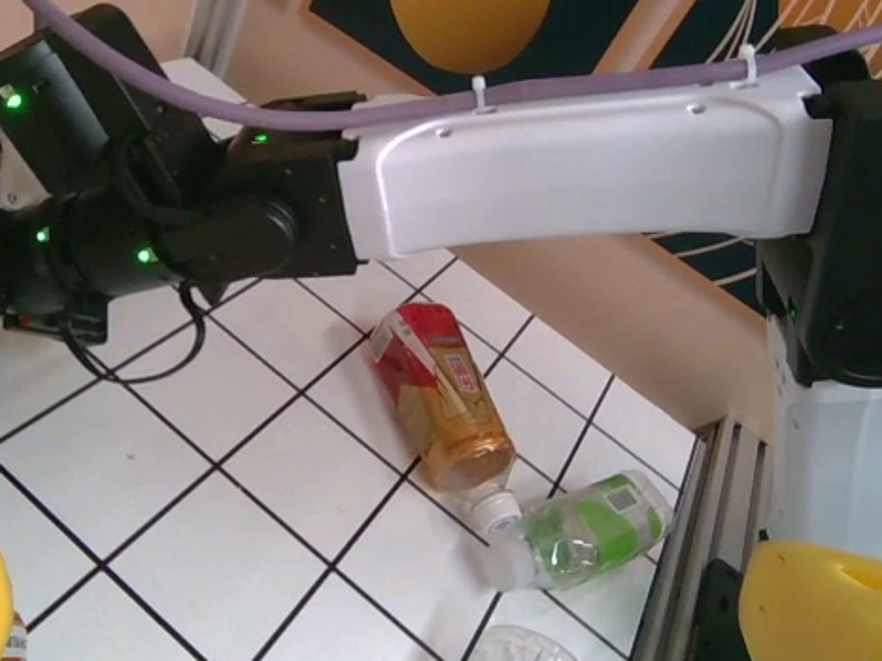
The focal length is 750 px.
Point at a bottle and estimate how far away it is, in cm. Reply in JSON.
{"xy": [567, 541], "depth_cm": 50.1}
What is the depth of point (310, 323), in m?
0.632
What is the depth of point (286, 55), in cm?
87.3
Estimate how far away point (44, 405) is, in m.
0.477
